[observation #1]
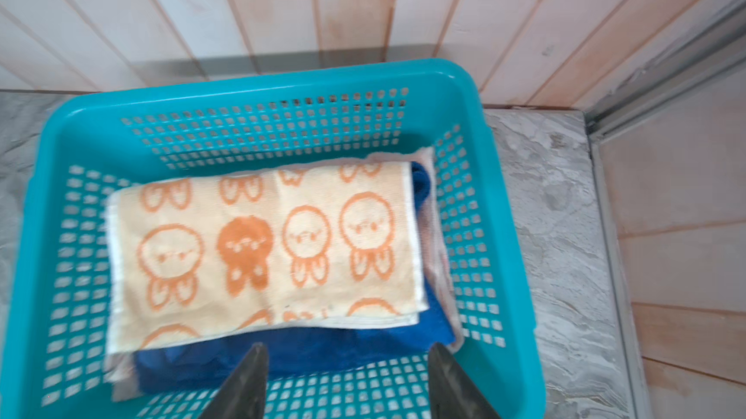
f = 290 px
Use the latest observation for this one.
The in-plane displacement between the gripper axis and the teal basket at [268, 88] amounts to 0.06 m left and 0.05 m up.
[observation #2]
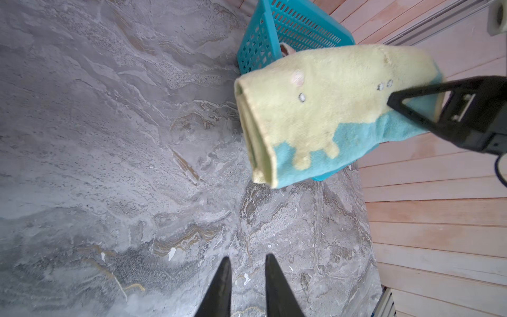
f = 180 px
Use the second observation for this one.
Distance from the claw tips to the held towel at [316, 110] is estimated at 0.17 m.
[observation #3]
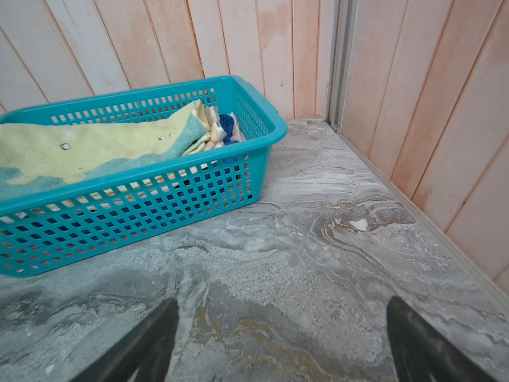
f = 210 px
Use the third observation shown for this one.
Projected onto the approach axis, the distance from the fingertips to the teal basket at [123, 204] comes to 0.12 m.
